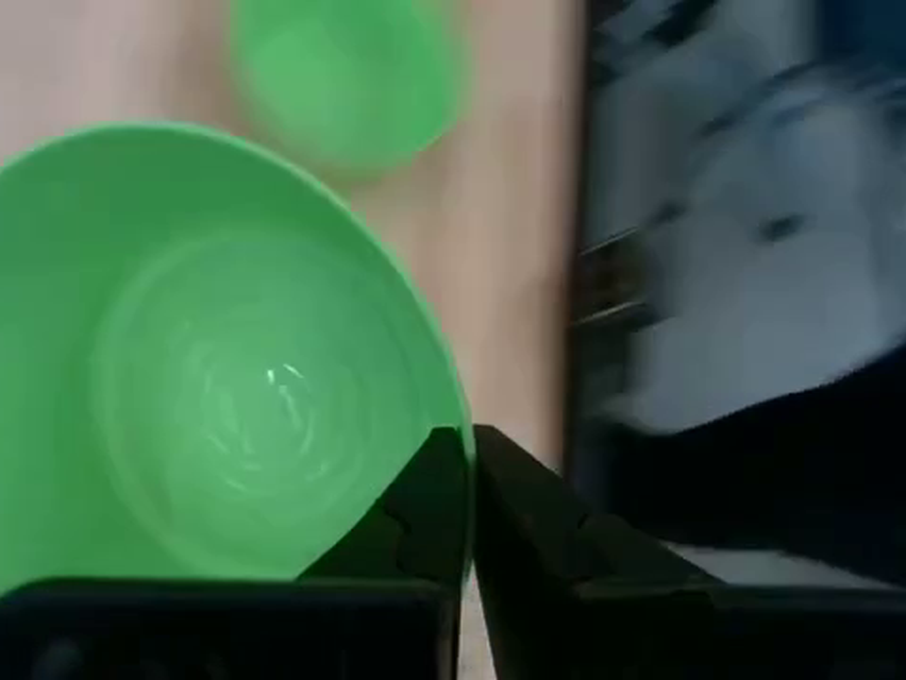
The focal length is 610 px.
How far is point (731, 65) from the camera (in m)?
1.457
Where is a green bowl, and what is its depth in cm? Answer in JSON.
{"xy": [350, 63], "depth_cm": 35.1}
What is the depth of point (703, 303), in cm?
150.9
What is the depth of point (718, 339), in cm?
149.9
